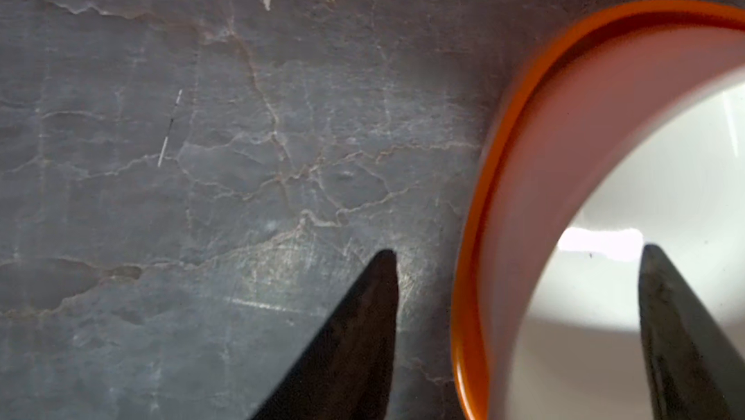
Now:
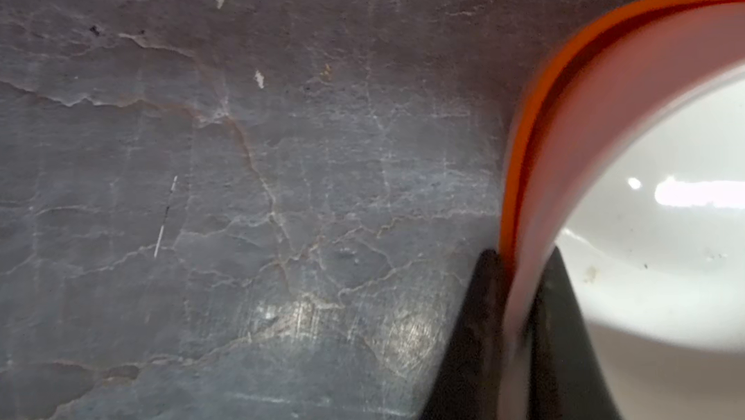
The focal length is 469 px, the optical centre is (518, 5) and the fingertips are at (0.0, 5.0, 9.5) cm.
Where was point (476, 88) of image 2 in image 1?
[480, 26]
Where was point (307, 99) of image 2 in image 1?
[313, 25]
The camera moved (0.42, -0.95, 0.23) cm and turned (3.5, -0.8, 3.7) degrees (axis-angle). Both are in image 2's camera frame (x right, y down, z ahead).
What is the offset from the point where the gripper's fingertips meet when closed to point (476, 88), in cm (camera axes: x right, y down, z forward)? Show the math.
Same point in image 1: (480, 26)
Lens distortion: small, but non-square pixels can throw off triangulation
Depth by eye ≈ 16.9 cm
Right of the camera ≈ -1.5 cm
Down from the camera ≈ 2.8 cm
Offset = (right, down, depth) − fingertips = (-1.5, 2.8, 16.9) − (0.0, 5.0, 9.5) = (-1.5, -2.2, 7.4) cm
Between the fingers? no
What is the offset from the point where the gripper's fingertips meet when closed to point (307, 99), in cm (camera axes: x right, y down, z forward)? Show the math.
Same point in image 1: (313, 25)
Lens distortion: small, but non-square pixels can throw off triangulation
Depth by eye ≈ 16.1 cm
Right of the camera ≈ -7.3 cm
Down from the camera ≈ 3.0 cm
Offset = (right, down, depth) − fingertips = (-7.3, 3.0, 16.1) − (0.0, 5.0, 9.5) = (-7.3, -2.0, 6.6) cm
Between the fingers? no
